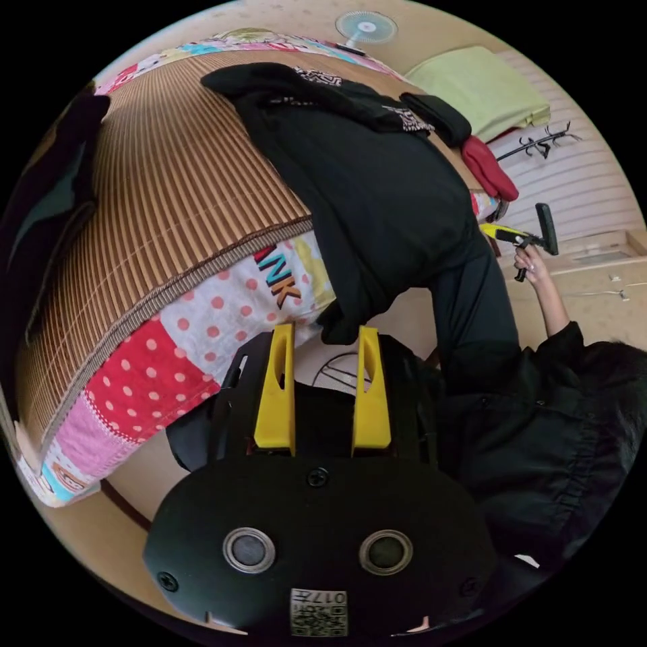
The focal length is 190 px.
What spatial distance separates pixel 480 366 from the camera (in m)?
0.358

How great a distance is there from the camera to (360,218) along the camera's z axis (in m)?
0.201

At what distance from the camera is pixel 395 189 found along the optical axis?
22.4cm

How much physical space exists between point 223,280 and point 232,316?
0.033 m

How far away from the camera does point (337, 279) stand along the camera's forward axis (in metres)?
0.198

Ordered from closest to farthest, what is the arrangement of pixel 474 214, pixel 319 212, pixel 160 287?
pixel 160 287
pixel 319 212
pixel 474 214

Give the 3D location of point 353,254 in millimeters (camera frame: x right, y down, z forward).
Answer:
(29, -83, 199)

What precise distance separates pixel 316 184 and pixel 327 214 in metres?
0.043

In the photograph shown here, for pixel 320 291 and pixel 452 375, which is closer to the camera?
pixel 320 291

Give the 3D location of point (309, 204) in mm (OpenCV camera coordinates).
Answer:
(-18, -129, 173)

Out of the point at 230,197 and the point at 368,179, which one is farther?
the point at 368,179

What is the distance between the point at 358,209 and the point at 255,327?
0.582ft

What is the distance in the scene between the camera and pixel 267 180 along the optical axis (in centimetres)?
16.1

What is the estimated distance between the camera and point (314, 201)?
6.80 inches

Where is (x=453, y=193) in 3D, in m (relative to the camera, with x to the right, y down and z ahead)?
(0.267, -0.287, 0.285)

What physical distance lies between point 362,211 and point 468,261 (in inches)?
13.92

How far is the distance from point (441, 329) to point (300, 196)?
1.511 feet

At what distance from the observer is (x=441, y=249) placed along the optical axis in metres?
0.306

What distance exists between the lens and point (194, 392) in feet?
0.520

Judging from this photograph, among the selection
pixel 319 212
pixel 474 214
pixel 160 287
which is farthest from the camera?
pixel 474 214

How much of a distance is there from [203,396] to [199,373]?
3.2 cm

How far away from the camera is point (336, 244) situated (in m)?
0.188

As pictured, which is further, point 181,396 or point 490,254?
point 490,254
